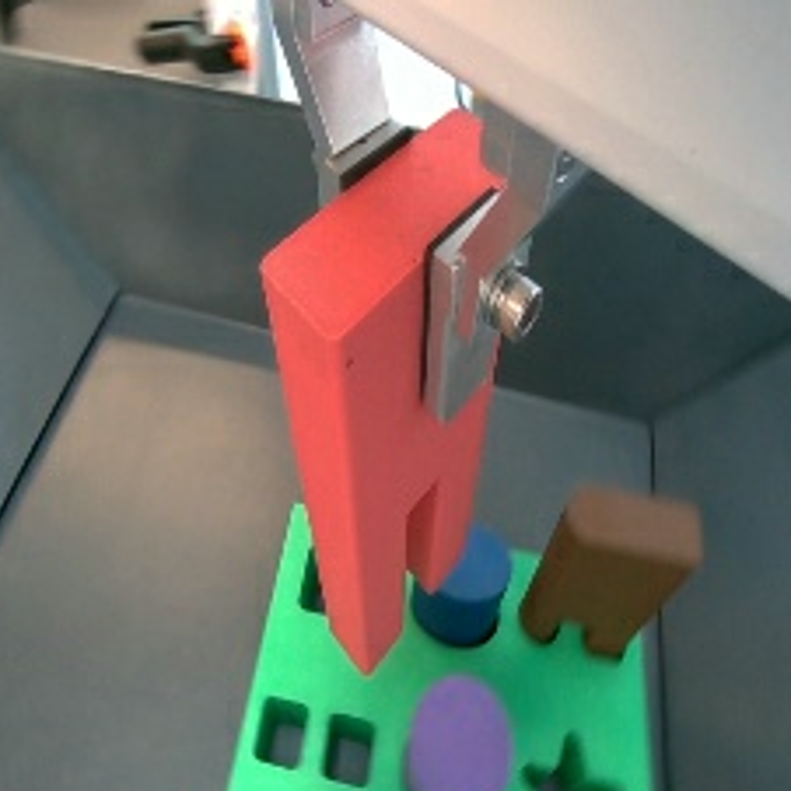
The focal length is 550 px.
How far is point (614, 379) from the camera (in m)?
0.451
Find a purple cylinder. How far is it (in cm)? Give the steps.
Position in the image: (460, 761)
Edge pixels: (407, 757), (512, 757)
Size in the image = 512 - 407 = 105 px
True size ≈ 5.0 cm
Distance = focal length · true size / size in the image = 550 · 5.0 / 105 = 26.2 cm
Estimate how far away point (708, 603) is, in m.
0.365
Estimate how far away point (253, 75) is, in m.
0.426
